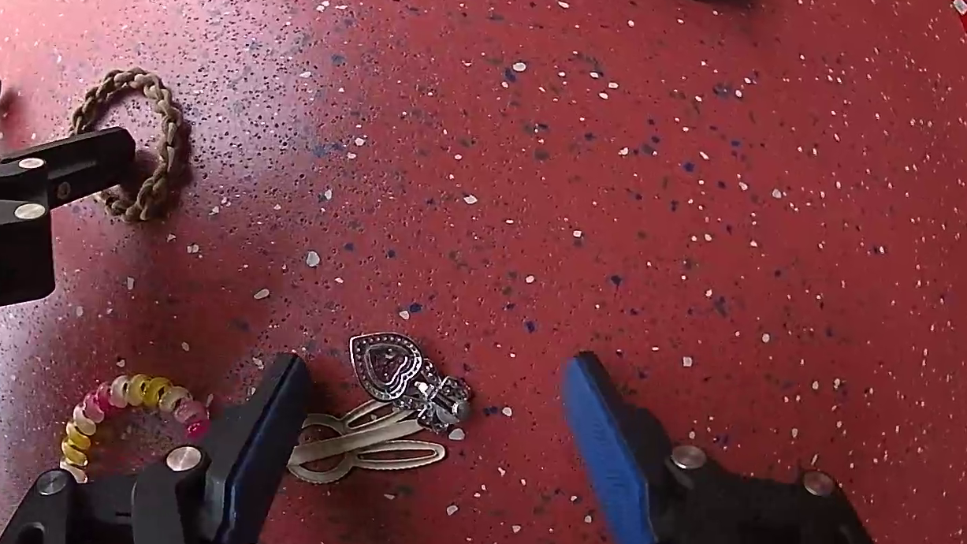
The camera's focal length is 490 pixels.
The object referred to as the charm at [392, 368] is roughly 3.4cm long.
